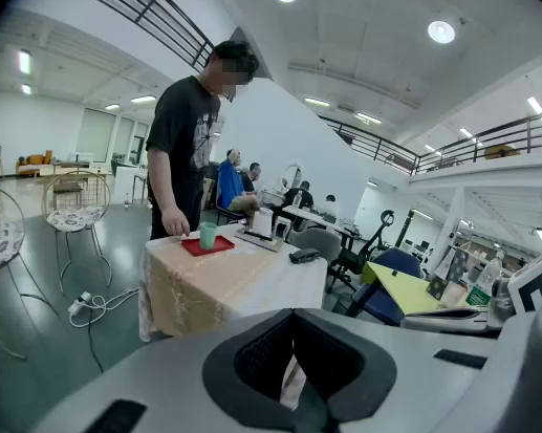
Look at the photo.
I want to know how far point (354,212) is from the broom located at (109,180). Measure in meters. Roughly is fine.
I don't see any broom in this image.
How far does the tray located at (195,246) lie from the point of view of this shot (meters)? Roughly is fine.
0.6 metres
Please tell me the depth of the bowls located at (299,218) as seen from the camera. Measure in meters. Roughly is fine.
The camera can't see the bowls from here.
